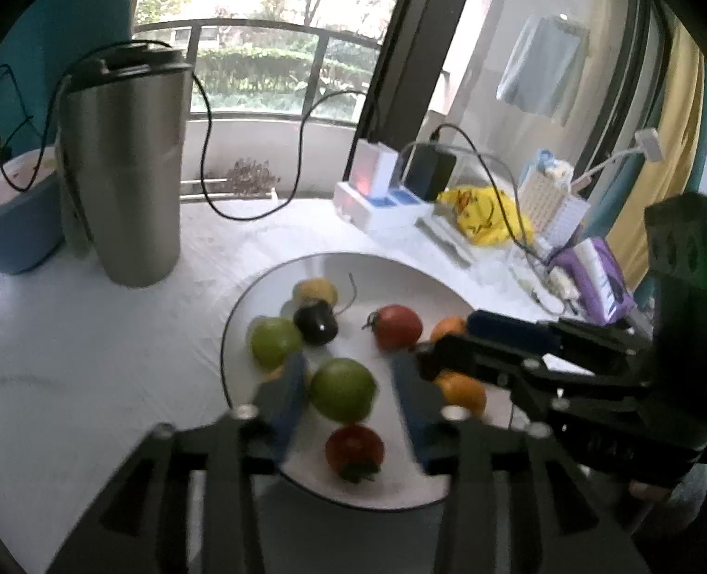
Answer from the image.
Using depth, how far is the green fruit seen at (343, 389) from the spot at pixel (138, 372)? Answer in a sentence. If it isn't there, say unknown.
It's about 12.7 centimeters.
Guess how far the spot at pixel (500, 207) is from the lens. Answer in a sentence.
The camera is 28.7 centimeters from the spot at pixel (500, 207).
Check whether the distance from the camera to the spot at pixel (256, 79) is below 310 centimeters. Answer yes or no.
Yes
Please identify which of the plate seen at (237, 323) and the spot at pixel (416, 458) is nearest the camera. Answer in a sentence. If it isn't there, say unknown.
The spot at pixel (416, 458) is the nearer one.
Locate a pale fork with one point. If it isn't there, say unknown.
unknown
